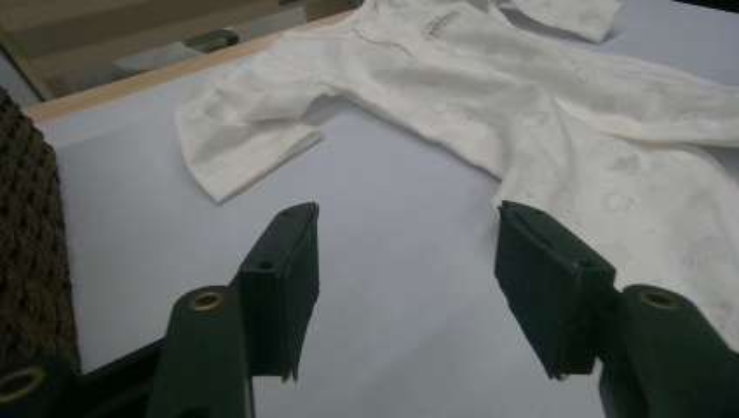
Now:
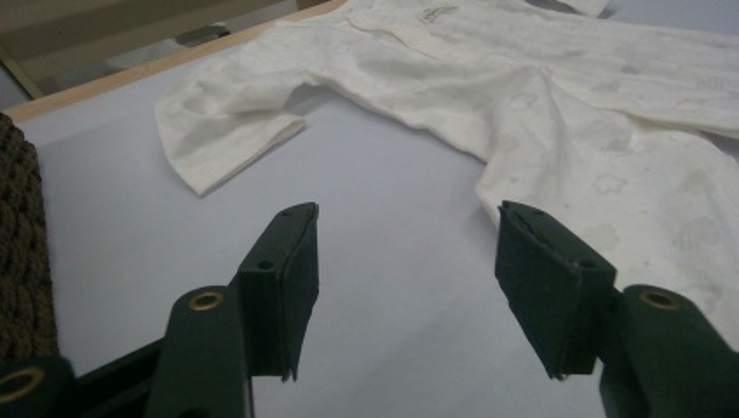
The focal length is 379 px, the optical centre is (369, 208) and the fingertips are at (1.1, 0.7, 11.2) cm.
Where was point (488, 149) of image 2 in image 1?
[502, 166]
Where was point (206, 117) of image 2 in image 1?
[225, 124]
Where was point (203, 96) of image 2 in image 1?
[221, 104]
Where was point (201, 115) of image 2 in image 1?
[220, 122]
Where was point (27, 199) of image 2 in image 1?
[48, 201]
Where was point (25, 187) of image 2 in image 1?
[46, 189]
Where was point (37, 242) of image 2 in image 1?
[58, 245]
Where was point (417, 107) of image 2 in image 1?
[432, 120]
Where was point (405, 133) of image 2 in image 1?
[420, 145]
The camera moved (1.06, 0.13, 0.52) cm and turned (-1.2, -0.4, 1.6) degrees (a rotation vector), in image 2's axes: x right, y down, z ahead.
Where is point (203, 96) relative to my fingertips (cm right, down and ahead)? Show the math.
Match in image 1: (221, 104)
Lens distortion: small, but the shift is too small to rely on once the turn is undone
Estimated depth ≈ 28.9 cm
Right of the camera ≈ -12.8 cm
Down from the camera ≈ -8.6 cm
Offset = (right, down, depth) − fingertips = (-12.8, -8.6, 28.9) − (1.1, 0.7, 11.2) = (-13.9, -9.3, 17.7) cm
Would the fingertips close on that exact spot? no
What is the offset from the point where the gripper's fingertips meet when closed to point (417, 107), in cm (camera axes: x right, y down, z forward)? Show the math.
Match in image 1: (432, 120)
Lens distortion: small, but the shift is too small to rely on once the turn is undone
Estimated depth ≈ 26.3 cm
Right of the camera = (x − centre x) × depth / focal length = (417 − 369) × 26.3 / 379 = 3.3 cm
Down from the camera = (y − centre y) × depth / focal length = (107 − 208) × 26.3 / 379 = -7.0 cm
Offset = (right, down, depth) − fingertips = (3.3, -7.0, 26.3) − (1.1, 0.7, 11.2) = (2.2, -7.7, 15.1) cm
Would the fingertips close on that exact spot? no
